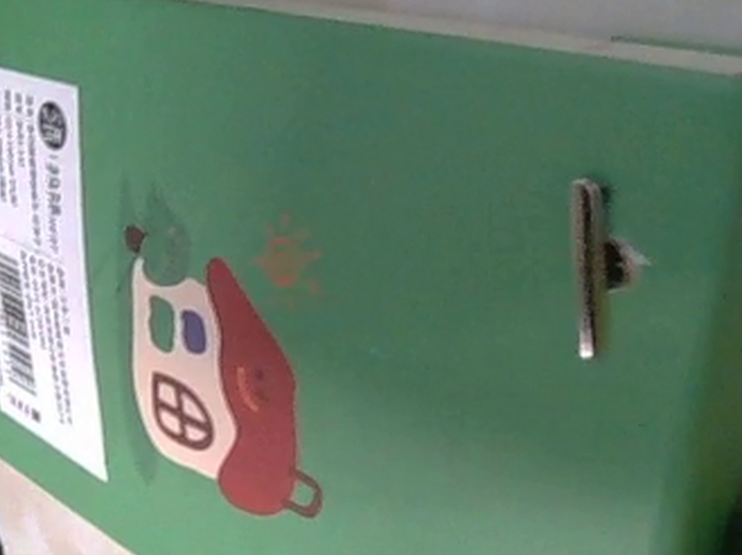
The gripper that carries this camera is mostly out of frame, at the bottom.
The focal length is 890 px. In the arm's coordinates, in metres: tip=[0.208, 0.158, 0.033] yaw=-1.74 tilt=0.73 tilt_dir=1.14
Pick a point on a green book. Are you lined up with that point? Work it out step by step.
Green book: at (382, 339)
Spot straight below the gripper: (398, 523)
Error right in the picture ≈ -0.003 m
Error up in the picture ≈ 0.022 m
Picture right, in the arm's axes = (cos(yaw), sin(yaw)) = (cos(-1.74), sin(-1.74)) = (-0.168, -0.986)
Picture up, in the arm's axes = (-sin(yaw), cos(yaw)) = (0.986, -0.168)
Move = error right * picture right + error up * picture up = -0.003 * (-0.168, -0.986) + 0.022 * (0.986, -0.168) = (0.022, -0.001) m
Goal = tip + move = (0.208, 0.158) + (0.022, -0.001) = (0.230, 0.157) m
Length of the move = sqrt(0.022^2 + (-0.001)^2) = 0.022 m
Lined up (within 0.02 m)? 0.022 >= 0.02, so no
